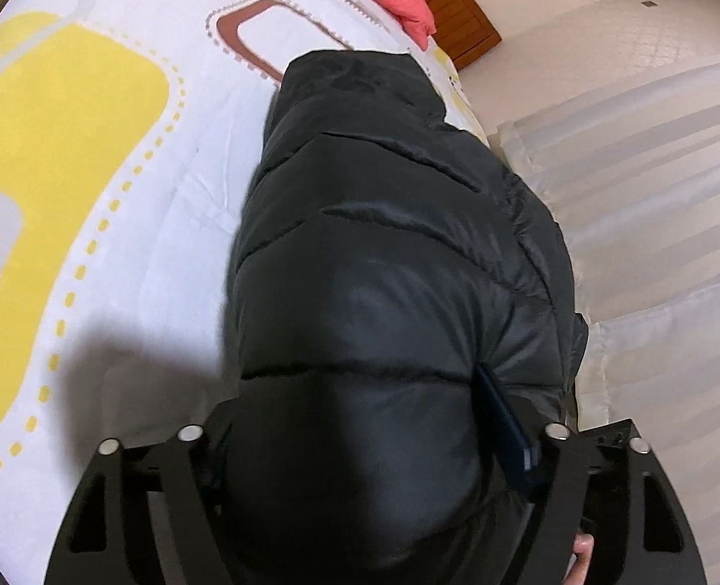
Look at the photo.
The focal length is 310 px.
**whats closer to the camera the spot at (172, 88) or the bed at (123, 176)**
bed at (123, 176)

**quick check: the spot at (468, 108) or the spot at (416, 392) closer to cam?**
spot at (416, 392)

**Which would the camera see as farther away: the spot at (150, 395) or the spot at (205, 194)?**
spot at (205, 194)

